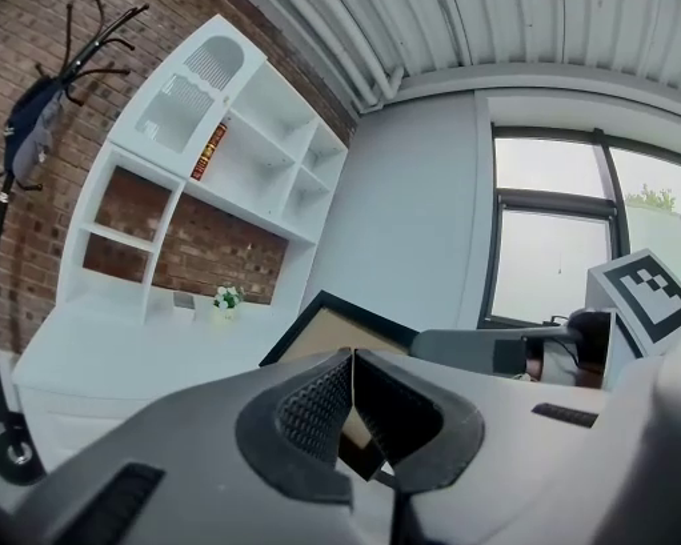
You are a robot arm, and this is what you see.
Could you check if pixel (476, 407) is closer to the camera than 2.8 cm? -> no
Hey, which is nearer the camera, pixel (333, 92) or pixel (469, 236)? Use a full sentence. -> Of pixel (333, 92) and pixel (469, 236), the shallower in depth is pixel (469, 236).
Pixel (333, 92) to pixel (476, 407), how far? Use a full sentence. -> The straight-line distance between pixel (333, 92) and pixel (476, 407) is 211.5 cm.
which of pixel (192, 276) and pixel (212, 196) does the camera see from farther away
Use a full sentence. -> Of pixel (192, 276) and pixel (212, 196), the camera is farther from pixel (192, 276).
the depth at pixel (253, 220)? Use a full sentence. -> Pixel (253, 220) appears at a camera distance of 98.6 cm.
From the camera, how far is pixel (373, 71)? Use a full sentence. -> Measured from the camera, pixel (373, 71) is 105.4 cm away.
